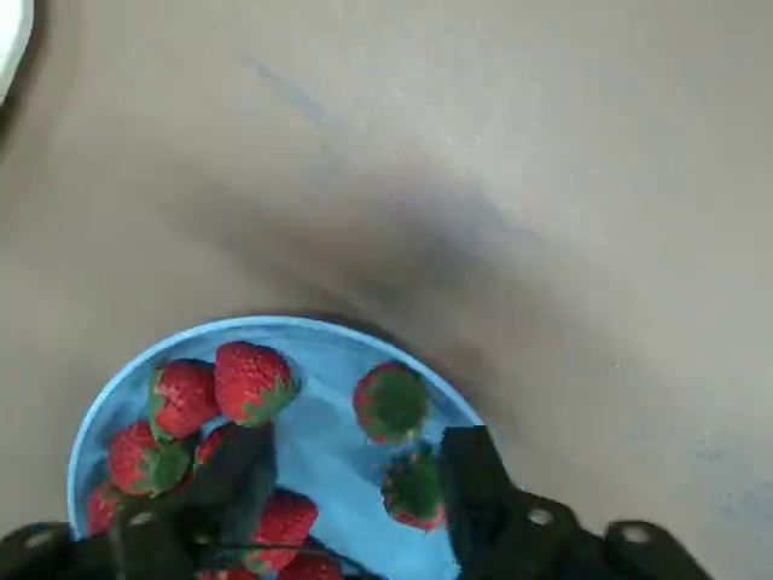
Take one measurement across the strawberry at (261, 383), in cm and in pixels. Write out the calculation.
True size: about 3.3 cm
Opposite edges: (215, 383), (297, 383)
Size in the image = 297 - 215 = 82 px
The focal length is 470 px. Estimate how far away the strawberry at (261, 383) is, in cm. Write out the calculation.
Distance from the camera = focal length * true size / size in the image = 470 * 3.3 / 82 = 18.9 cm
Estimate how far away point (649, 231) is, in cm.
18.9
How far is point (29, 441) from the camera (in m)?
0.229
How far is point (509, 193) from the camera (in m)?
0.188
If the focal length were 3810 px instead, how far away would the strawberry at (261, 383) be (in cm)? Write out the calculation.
Distance from the camera = focal length * true size / size in the image = 3810 * 3.3 / 82 = 153.3 cm
